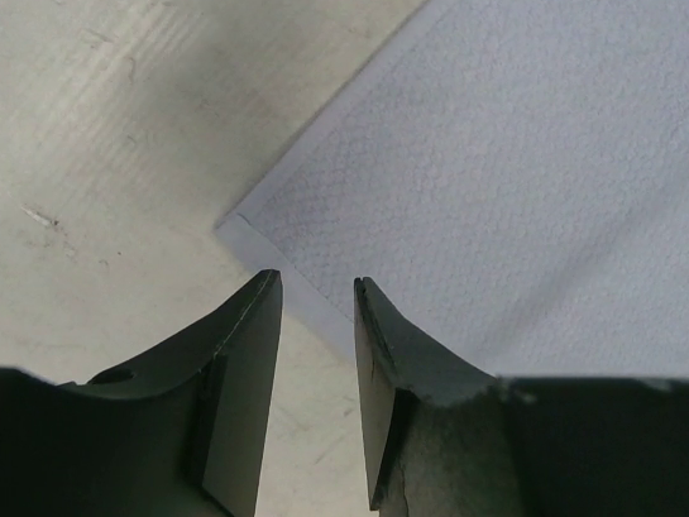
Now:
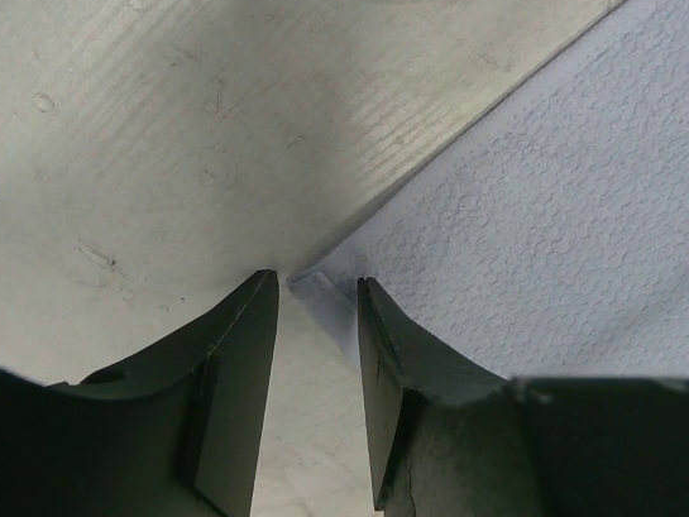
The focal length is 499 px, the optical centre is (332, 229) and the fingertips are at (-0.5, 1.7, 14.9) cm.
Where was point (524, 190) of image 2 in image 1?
[401, 133]
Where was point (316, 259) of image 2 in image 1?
[233, 206]
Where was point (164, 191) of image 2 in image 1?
[94, 156]
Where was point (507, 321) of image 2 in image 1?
[407, 256]
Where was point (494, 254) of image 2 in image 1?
[386, 192]
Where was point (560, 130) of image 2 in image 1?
[422, 80]
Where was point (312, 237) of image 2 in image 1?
[226, 189]
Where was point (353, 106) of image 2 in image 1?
[245, 74]
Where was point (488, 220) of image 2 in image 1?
[375, 161]
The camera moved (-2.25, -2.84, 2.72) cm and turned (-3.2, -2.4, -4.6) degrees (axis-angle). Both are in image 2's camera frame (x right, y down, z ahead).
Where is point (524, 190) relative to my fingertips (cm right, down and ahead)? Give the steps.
In image 1: (401, 133)
Lens distortion: small
Without the rotation = (401, 133) rotated by (3.2, 2.4, 4.6) degrees = (432, 110)
Disparity in x = 432 - 524 = -92 px
Pixels from centre = 432 - 332 = 100 px
Depth = (focal length · move right - pixels from centre · move ahead) / disparity = (499 · (-2.25) - 100 · 2.72) / (-92) = (-1122.75 - 272) / (-92) = -1394.75 / (-92) = 15.2 cm
Right of the camera = (x - centre x) · depth / focal length = (524 - 332) · 15.2 / 499 = 5.8 cm
Down from the camera = (y - centre y) · depth / focal length = (190 - 229) · 15.2 / 499 = -1.2 cm
From the fingertips = (right, down, depth) - fingertips = (5.8, -1.2, 15.2) - (-0.5, 1.7, 14.9) = (6.3, -2.9, 0.3) cm
Between the fingers? no
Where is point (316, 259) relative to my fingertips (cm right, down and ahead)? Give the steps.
In image 1: (233, 206)
Lens distortion: small
Without the rotation = (233, 206) rotated by (3.2, 2.4, 4.6) degrees = (257, 171)
Disparity in y = 171 - 259 = -88 px
Pixels from centre = 171 - 229 = -58 px
Depth = (focal length · move down - pixels from centre · move ahead) / disparity = (499 · (-2.84) - (-58) · 2.72) / (-88) = (-1417.16 - (-157.76)) / (-88) = -1259.4 / (-88) = 14.3 cm
Right of the camera = (x - centre x) · depth / focal length = (316 - 332) · 14.3 / 499 = -0.5 cm
Down from the camera = (y - centre y) · depth / focal length = (259 - 229) · 14.3 / 499 = 0.9 cm
From the fingertips = (right, down, depth) - fingertips = (-0.5, 0.9, 14.3) - (-0.5, 1.7, 14.9) = (0.0, -0.8, -0.6) cm
Between the fingers? maybe
